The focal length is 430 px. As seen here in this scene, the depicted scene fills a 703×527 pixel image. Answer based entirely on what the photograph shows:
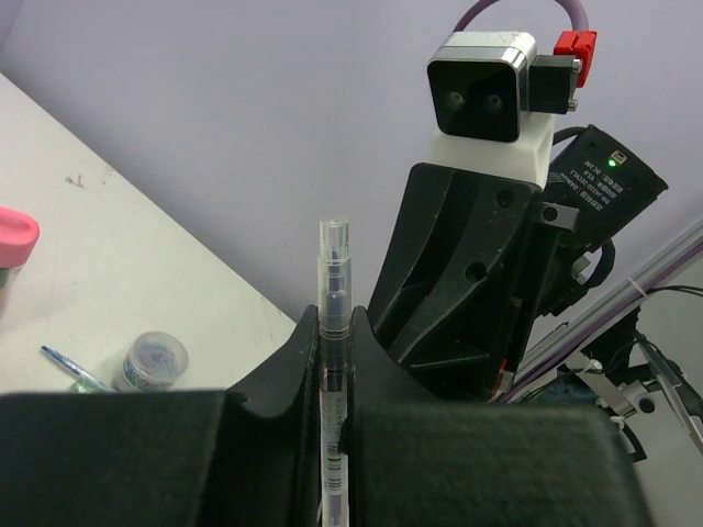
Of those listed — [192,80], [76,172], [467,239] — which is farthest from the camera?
[192,80]

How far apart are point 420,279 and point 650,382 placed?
0.749 meters

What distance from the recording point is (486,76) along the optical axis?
0.579 feet

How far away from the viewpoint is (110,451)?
0.101 ft

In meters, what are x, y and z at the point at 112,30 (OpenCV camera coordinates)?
(-0.398, -0.383, 0.685)

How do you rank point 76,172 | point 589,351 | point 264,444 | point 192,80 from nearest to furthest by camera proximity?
point 264,444, point 76,172, point 192,80, point 589,351

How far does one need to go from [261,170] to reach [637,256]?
24.21 inches

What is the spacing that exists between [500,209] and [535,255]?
3.2 cm

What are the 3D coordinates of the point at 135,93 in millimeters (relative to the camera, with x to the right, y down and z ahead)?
(-374, -290, 711)

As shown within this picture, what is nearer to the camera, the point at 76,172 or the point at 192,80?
the point at 76,172

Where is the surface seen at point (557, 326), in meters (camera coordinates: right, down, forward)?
(0.337, 0.101, 0.721)

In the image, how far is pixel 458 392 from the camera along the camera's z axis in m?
0.195

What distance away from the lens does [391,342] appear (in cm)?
16.7

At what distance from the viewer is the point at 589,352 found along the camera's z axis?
0.758m

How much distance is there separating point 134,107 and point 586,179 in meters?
0.735

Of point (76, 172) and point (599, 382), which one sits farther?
point (599, 382)

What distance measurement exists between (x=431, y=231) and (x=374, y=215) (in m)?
0.533

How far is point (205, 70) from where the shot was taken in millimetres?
682

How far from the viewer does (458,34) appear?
18.8cm

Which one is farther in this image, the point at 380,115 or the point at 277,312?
the point at 277,312

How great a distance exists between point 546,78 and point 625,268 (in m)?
0.601

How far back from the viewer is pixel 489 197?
0.584 feet

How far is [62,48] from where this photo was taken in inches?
27.85
